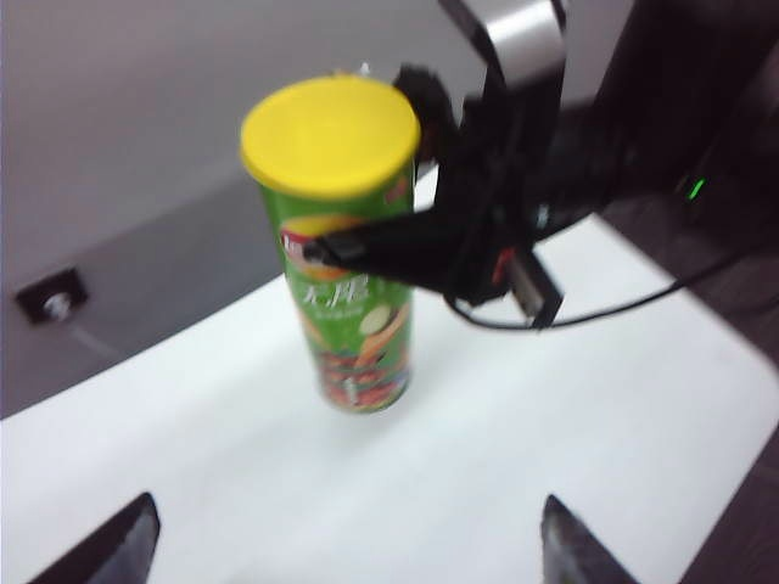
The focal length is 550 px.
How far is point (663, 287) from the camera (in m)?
0.62
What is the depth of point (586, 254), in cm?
63.0
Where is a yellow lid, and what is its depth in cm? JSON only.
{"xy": [325, 139], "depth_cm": 22.2}
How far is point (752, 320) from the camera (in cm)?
150.3
